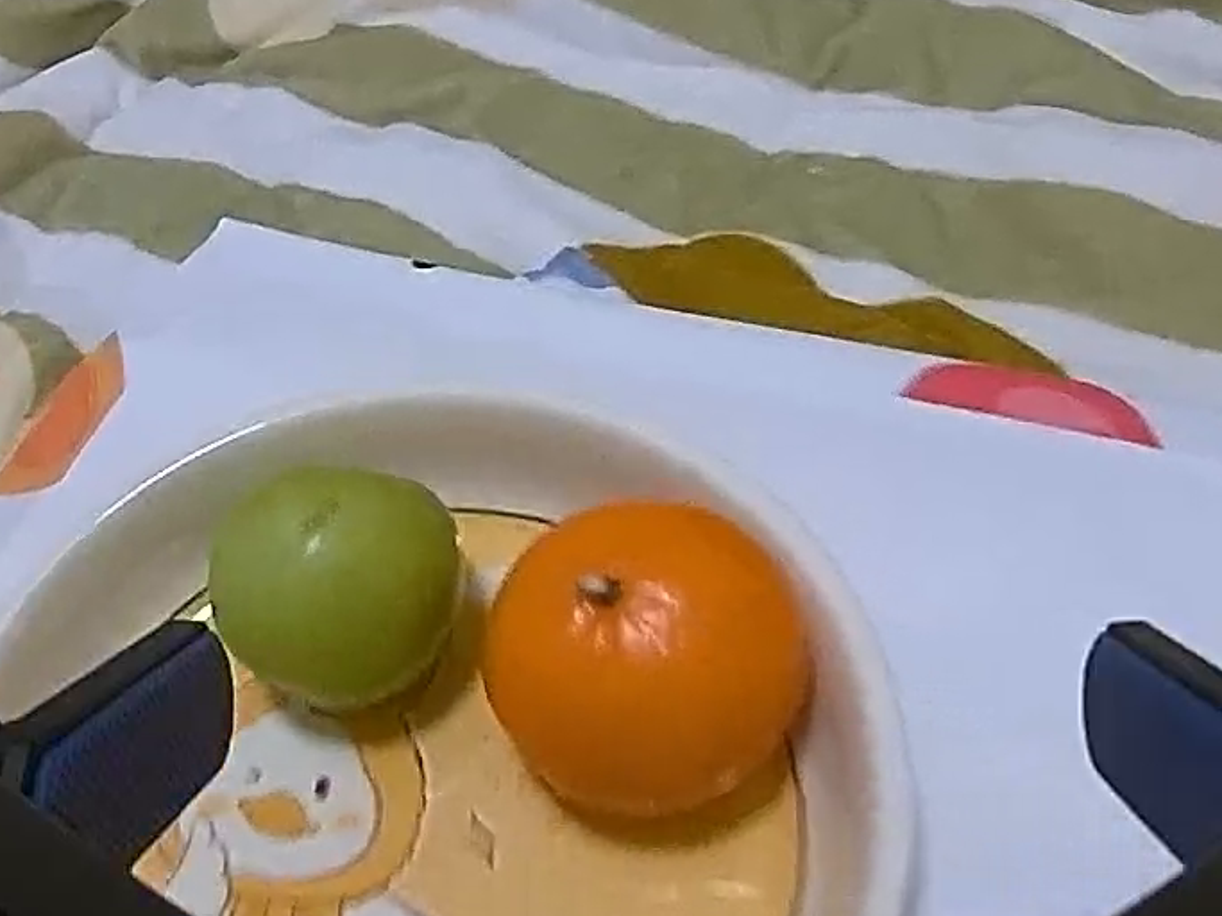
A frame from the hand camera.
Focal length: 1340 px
If the arm slides the orange near (648, 668) to the left in the image, does that move it away from or toward the apple? Return JSON.
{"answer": "toward"}
If this image had been mistakenly mirrored left-to-right, on which side of the orange near (648, 668) would the apple appear, right or left? Return JSON.
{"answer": "right"}
